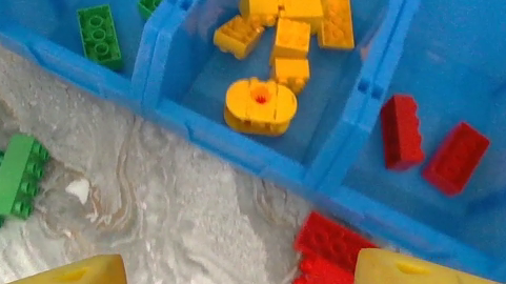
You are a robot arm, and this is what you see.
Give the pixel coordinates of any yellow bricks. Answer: (283, 37)
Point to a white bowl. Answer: Not in the image.
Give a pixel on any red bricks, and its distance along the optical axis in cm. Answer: (330, 258), 33 centimeters
